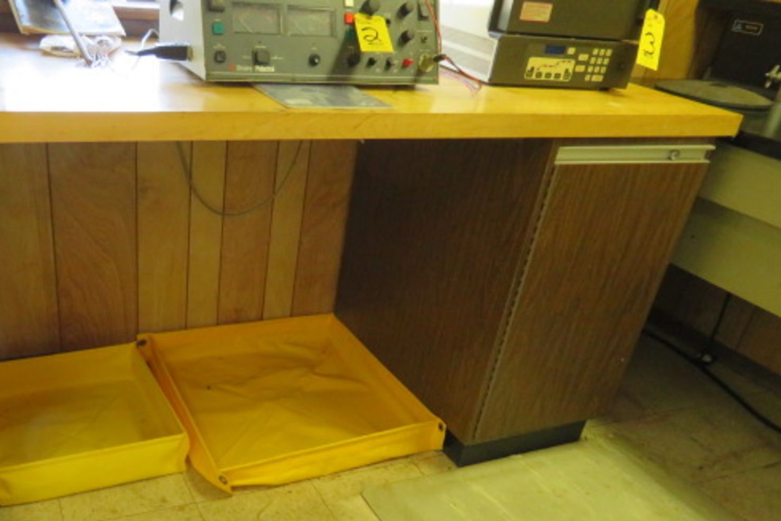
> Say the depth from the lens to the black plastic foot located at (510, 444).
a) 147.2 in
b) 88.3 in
b)
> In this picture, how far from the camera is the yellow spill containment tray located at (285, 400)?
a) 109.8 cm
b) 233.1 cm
b)
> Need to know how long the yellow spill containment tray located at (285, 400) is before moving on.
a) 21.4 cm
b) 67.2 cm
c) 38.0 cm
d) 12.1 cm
b)
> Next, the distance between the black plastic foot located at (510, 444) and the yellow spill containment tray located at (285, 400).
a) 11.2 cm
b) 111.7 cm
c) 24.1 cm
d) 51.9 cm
d)
